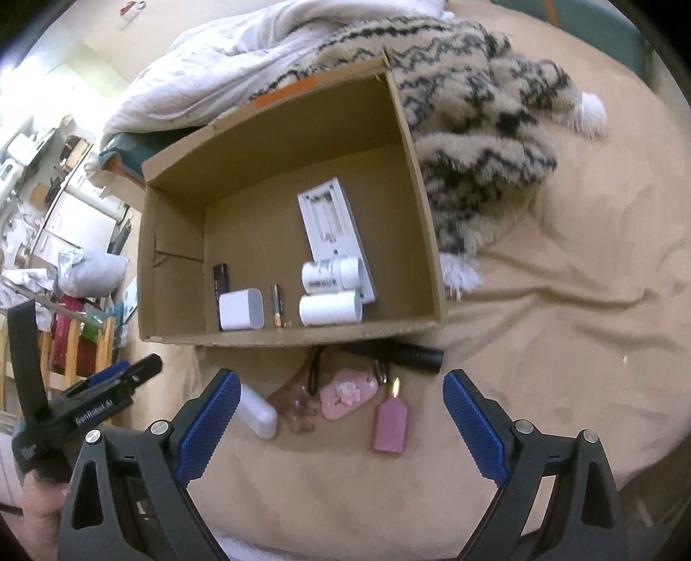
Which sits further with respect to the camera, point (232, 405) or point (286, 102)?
point (286, 102)

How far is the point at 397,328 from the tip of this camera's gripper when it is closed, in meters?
0.04

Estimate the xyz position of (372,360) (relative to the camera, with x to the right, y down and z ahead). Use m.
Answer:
(0.025, 0.052, 0.224)

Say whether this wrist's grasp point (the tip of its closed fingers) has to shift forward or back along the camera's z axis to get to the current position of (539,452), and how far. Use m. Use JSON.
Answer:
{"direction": "back", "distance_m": 0.078}

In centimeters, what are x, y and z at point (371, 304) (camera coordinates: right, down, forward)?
(2.5, 0.4, 23.7)

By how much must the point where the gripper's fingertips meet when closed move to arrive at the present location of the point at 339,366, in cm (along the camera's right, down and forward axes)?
(-0.5, 2.3, 10.3)

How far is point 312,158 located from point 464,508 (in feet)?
1.21

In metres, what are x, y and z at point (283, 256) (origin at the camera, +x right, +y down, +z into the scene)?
(-0.063, -0.045, 0.276)

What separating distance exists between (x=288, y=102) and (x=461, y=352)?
247 mm

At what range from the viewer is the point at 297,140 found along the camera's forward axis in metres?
0.22

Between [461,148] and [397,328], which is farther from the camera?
[461,148]

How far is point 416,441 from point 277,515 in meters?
0.17

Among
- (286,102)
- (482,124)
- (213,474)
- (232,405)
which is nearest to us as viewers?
(232,405)

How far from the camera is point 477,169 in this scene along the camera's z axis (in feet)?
0.59

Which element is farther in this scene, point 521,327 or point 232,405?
point 521,327

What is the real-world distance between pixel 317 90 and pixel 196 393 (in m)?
0.34

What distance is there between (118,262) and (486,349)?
7.250ft

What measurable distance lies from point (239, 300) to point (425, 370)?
0.19 metres

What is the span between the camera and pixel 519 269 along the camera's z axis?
0.656 feet

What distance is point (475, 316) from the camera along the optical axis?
0.661 feet

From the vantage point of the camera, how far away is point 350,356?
0.23 m

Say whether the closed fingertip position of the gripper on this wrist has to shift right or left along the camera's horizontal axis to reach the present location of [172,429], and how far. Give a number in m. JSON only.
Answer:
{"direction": "left", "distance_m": 0.056}

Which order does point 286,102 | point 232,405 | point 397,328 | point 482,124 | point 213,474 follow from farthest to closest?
point 213,474 → point 482,124 → point 286,102 → point 397,328 → point 232,405

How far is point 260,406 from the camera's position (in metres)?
0.22

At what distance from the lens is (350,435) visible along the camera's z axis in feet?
0.69

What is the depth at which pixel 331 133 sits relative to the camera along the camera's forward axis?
0.712 ft

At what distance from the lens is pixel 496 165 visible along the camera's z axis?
17.0 cm
